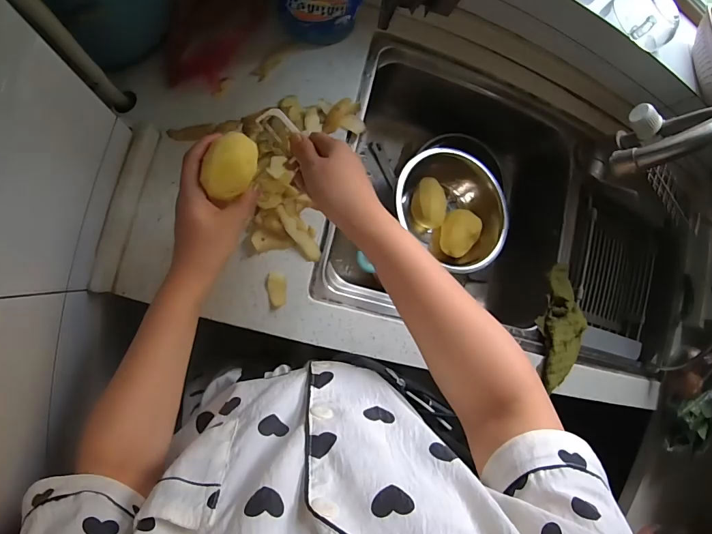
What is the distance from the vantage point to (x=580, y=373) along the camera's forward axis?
2.056ft

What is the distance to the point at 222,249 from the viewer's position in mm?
375

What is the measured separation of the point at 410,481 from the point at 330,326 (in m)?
0.33

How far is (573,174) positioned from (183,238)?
0.64m

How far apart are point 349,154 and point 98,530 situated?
0.37 meters

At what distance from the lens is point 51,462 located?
374 millimetres

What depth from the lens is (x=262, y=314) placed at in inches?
21.13

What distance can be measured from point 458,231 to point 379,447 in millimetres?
519

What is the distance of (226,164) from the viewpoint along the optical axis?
35.0cm

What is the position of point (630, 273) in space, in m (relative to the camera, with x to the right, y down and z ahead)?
(0.607, 0.004, 0.777)

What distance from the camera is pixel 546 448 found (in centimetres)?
24.8

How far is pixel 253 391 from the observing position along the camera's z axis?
353mm

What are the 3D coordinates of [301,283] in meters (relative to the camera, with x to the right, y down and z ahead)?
(-0.071, 0.022, 0.547)

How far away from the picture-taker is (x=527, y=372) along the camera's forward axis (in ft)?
1.00

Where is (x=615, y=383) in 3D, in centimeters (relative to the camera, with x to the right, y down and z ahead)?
(50.0, 20.8, 66.1)

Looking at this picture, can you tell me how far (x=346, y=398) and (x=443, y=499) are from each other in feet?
0.41

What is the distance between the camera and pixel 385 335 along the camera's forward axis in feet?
1.85

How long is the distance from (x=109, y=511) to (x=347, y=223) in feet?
0.95
